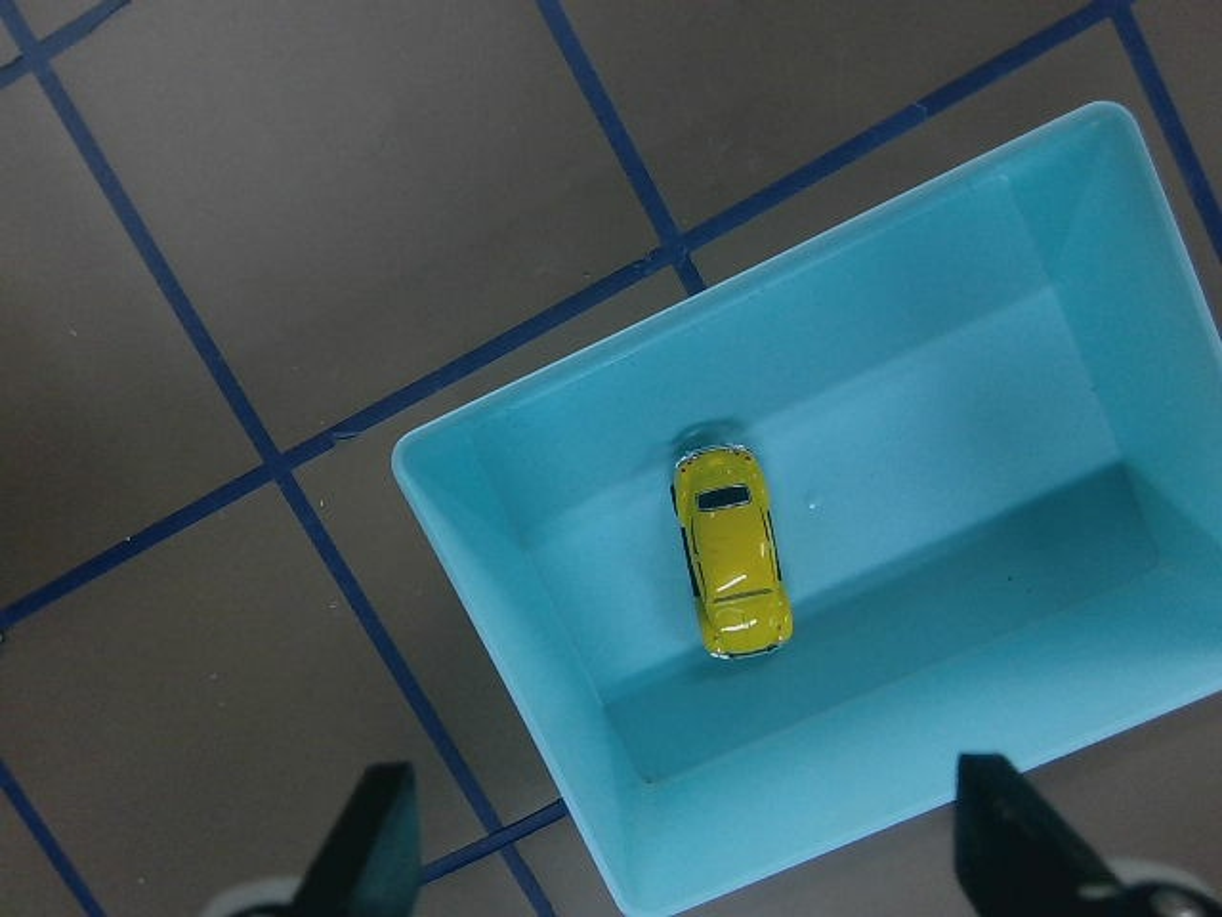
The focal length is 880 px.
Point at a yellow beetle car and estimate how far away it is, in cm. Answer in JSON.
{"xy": [718, 495], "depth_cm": 43.1}
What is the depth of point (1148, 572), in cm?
45.9
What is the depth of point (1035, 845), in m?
0.118
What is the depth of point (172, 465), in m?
0.474
